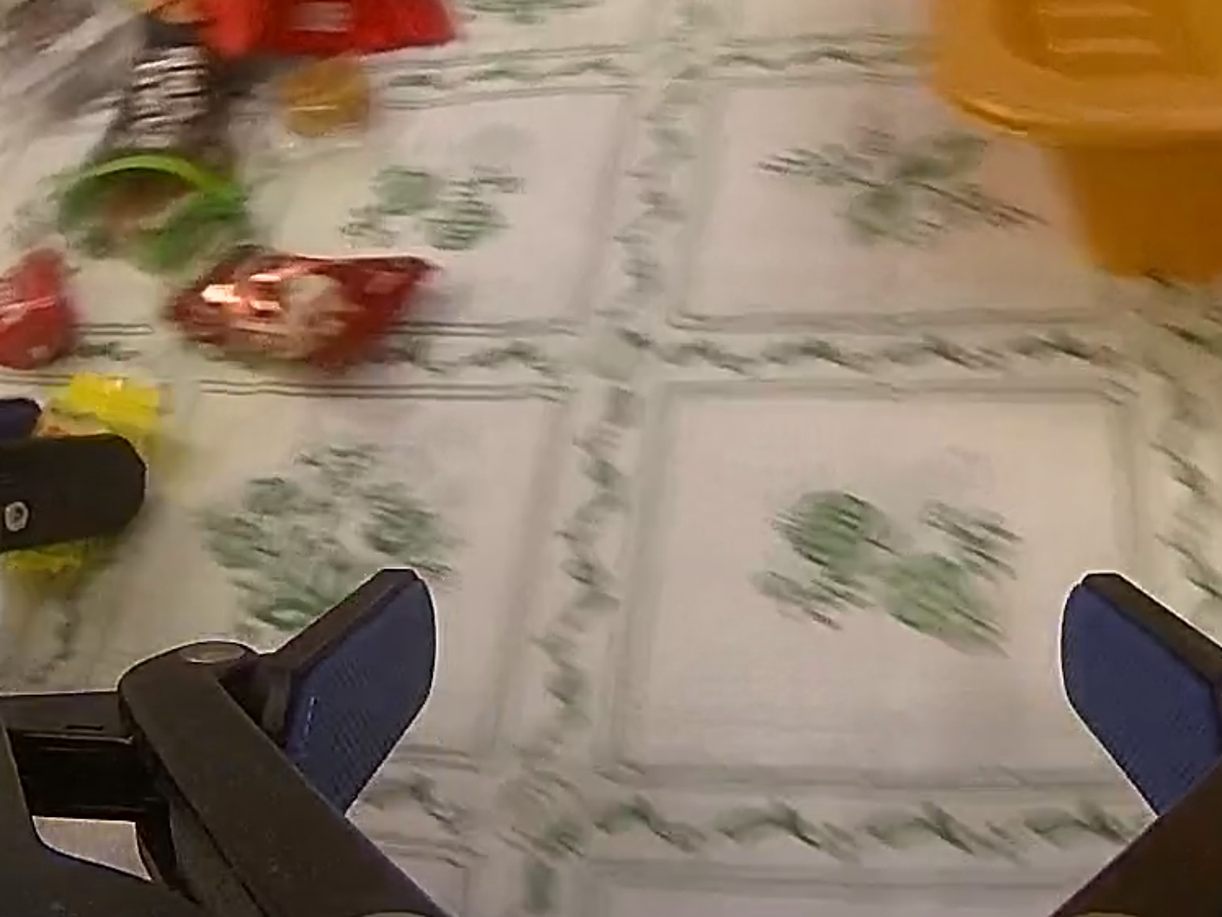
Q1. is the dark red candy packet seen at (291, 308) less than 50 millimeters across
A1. yes

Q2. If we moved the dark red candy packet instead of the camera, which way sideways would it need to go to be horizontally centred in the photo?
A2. right

